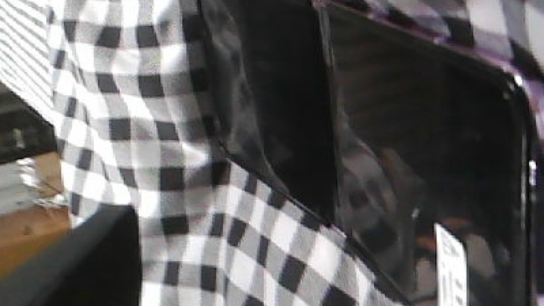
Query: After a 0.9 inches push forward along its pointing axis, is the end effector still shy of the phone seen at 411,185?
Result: yes
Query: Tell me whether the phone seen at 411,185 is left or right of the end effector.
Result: right
